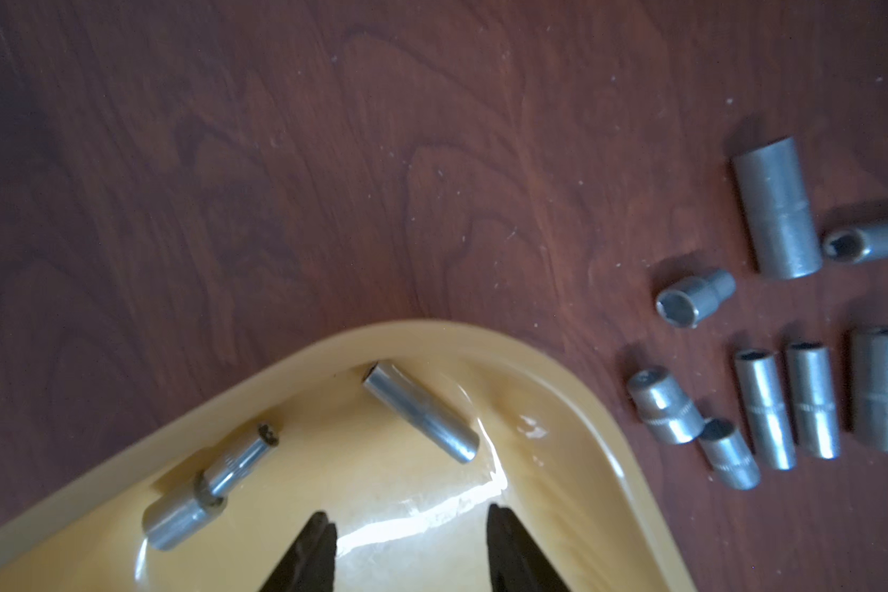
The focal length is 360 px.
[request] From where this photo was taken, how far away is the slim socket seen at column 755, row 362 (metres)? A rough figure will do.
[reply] 0.15m
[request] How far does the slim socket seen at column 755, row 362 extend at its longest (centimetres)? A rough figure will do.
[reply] 5cm
